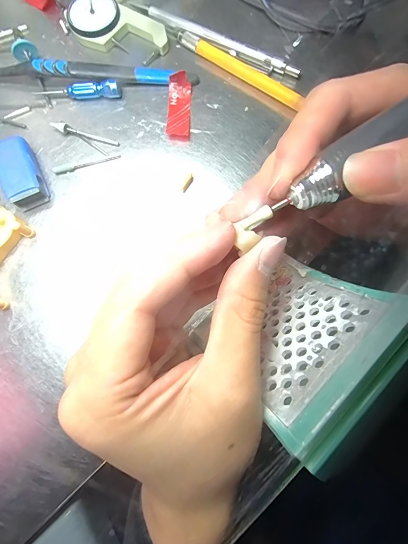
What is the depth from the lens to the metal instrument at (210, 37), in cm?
21.5
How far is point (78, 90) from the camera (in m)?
0.203
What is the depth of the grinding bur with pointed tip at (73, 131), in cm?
20.3
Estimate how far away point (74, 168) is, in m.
0.198
